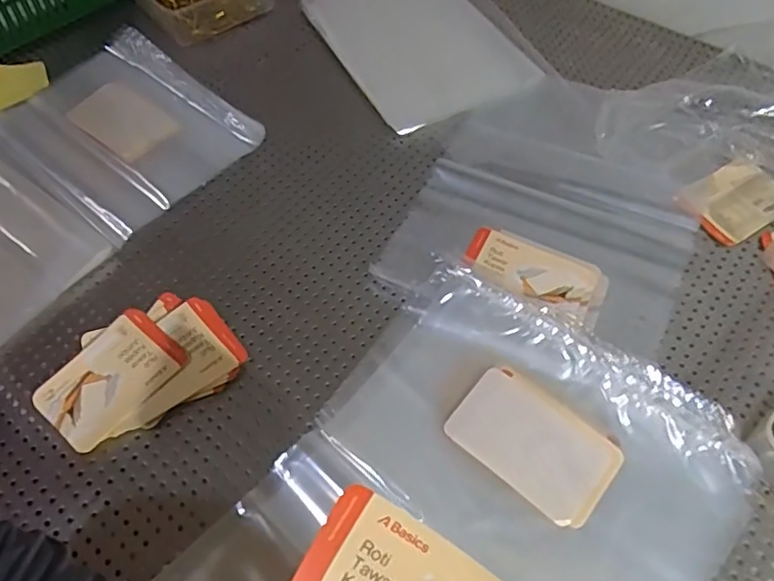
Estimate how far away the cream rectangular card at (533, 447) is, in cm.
54.7
